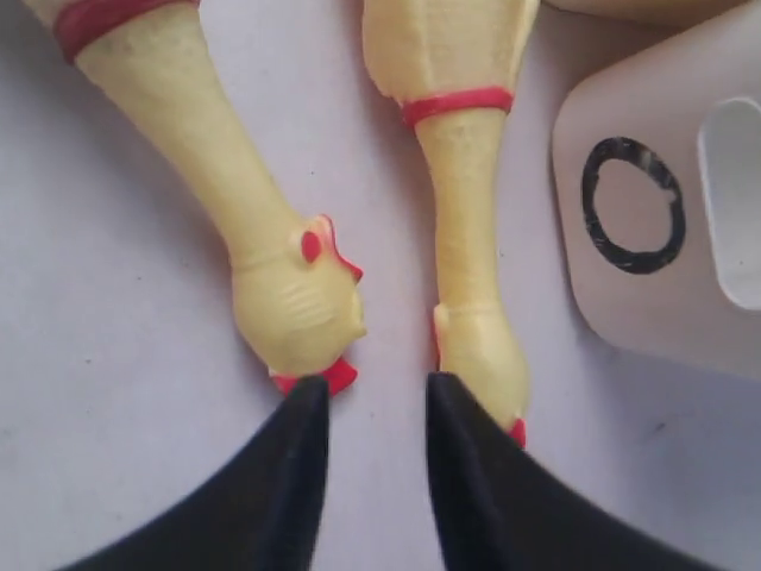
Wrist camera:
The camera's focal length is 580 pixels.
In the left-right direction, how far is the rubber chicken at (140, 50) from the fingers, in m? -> 0.071 left
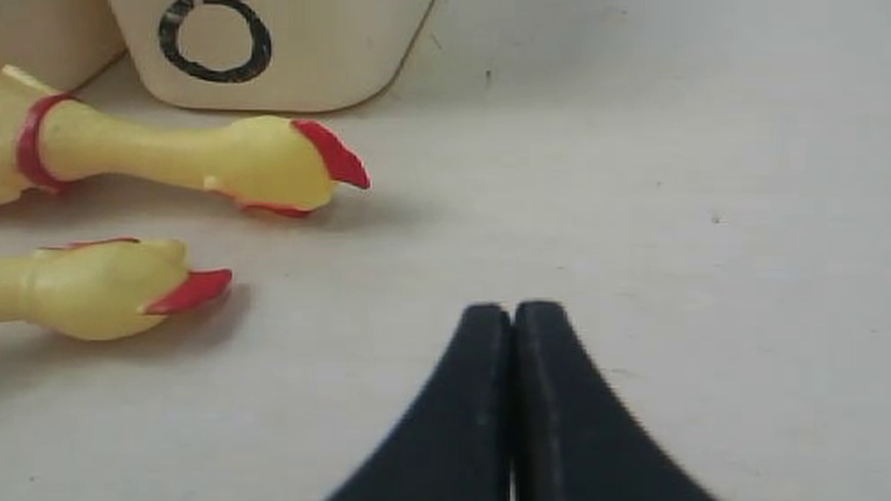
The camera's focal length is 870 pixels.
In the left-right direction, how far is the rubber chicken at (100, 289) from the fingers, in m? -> 0.158 left
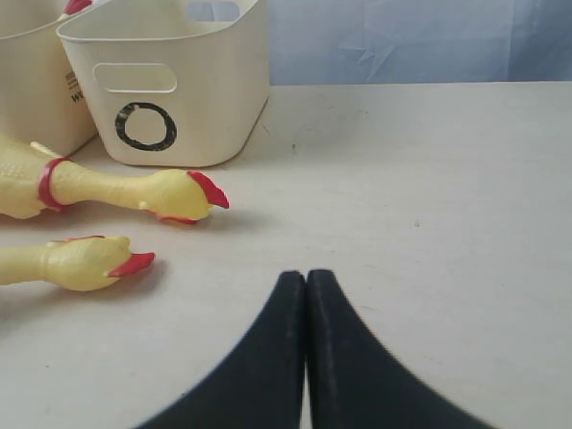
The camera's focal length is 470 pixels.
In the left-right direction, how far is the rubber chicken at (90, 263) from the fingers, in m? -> 0.153 left
